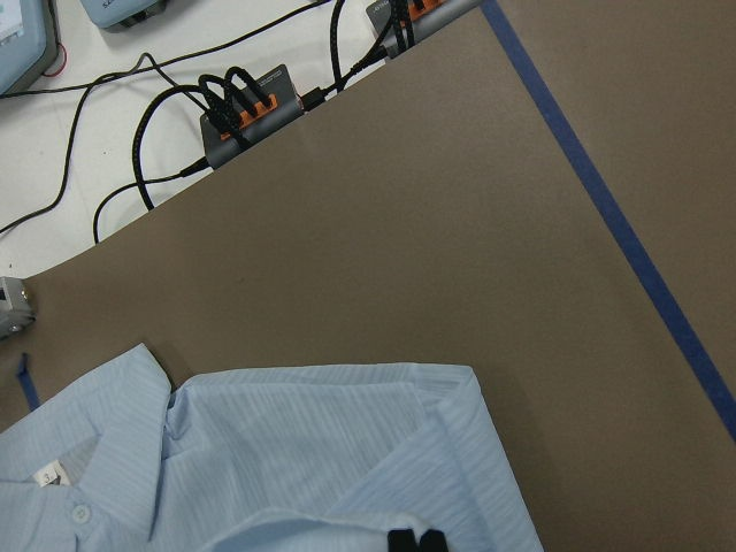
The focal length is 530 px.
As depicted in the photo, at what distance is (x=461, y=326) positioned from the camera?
0.30m

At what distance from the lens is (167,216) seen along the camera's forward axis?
0.37 meters

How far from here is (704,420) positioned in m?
0.26

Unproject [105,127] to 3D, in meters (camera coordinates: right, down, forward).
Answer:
(-0.266, -0.148, 0.535)

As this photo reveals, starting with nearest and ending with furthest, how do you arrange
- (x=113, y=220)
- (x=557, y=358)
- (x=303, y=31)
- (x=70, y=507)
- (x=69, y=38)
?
(x=557, y=358), (x=70, y=507), (x=303, y=31), (x=113, y=220), (x=69, y=38)

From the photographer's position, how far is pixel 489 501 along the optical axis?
0.877ft

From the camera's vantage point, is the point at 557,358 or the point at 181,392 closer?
the point at 557,358

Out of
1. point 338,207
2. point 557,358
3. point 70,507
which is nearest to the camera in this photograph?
point 557,358

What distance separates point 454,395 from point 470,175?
127 millimetres

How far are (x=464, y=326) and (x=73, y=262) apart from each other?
0.28 metres

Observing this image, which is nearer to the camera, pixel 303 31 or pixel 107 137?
pixel 303 31

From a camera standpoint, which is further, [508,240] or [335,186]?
[335,186]

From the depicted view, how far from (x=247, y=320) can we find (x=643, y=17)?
0.960 ft

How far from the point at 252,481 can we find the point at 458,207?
0.21 metres

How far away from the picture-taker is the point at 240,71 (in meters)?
0.41

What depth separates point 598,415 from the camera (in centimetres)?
27.4

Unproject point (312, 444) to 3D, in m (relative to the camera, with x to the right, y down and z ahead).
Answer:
(-0.034, 0.101, 0.316)

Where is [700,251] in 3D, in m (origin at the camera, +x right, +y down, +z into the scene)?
(0.169, -0.012, 0.271)

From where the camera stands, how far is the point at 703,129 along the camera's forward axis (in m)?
0.28

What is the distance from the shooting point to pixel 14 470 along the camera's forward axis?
1.236 feet

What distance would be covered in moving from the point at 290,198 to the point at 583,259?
182 millimetres

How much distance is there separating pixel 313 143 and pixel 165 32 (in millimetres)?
289

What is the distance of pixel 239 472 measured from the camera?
1.072 feet
